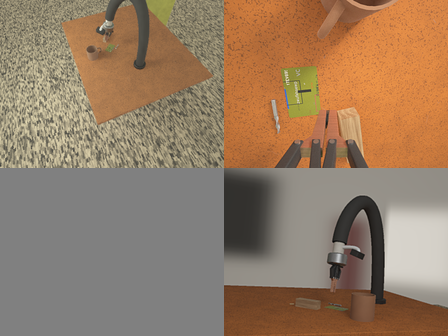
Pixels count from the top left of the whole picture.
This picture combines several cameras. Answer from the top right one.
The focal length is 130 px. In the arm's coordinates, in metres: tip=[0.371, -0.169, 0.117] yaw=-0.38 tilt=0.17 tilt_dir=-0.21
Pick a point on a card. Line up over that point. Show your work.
Card: at (301, 91)
Where the gripper would land: (323, 92)
Gap right in the image ≈ -0.036 m
Gap up in the image ≈ 0.006 m
Image right, in the arm's axes = (cos(yaw), sin(yaw)) = (cos(-0.38), sin(-0.38)) = (0.929, -0.371)
Image up, in the arm's axes = (-sin(yaw), cos(yaw)) = (0.371, 0.929)
Move = gap right × image right + gap up × image up = -0.036 × (0.929, -0.371) + 0.006 × (0.371, 0.929) = (-0.031, 0.019) m
Goal = tip + move = (0.371, -0.169) + (-0.031, 0.019) = (0.340, -0.150) m
Distance to move = √((-0.031)² + 0.019²) = 0.036 m
Lined up already (within 0.02 m)? 0.036 ≥ 0.02, so no
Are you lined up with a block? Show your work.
Block: at (350, 126)
Where the gripper would land: (323, 92)
Gap right in the image ≈ 0.041 m
Gap up in the image ≈ -0.051 m
Image right, in the arm's axes = (cos(yaw), sin(yaw)) = (cos(-0.38), sin(-0.38)) = (0.929, -0.371)
Image up, in the arm's axes = (-sin(yaw), cos(yaw)) = (0.371, 0.929)
Move = gap right × image right + gap up × image up = 0.041 × (0.929, -0.371) + (-0.051) × (0.371, 0.929) = (0.019, -0.063) m
Goal = tip + move = (0.371, -0.169) + (0.019, -0.063) = (0.390, -0.232) m
Distance to move = √(0.019² + (-0.063)²) = 0.066 m
Lined up (within 0.02 m)? 0.066 ≥ 0.02, so no
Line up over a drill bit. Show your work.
Drill bit: at (275, 114)
Where the gripper would land: (323, 92)
Gap right in the image ≈ -0.079 m
Gap up in the image ≈ -0.028 m
Image right, in the arm's axes = (cos(yaw), sin(yaw)) = (cos(-0.38), sin(-0.38)) = (0.929, -0.371)
Image up, in the arm's axes = (-sin(yaw), cos(yaw)) = (0.371, 0.929)
Move = gap right × image right + gap up × image up = -0.079 × (0.929, -0.371) + (-0.028) × (0.371, 0.929) = (-0.084, 0.003) m
Goal = tip + move = (0.371, -0.169) + (-0.084, 0.003) = (0.287, -0.166) m
Distance to move = √((-0.084)² + 0.003²) = 0.084 m
Lined up already (within 0.02 m)? 0.084 ≥ 0.02, so no
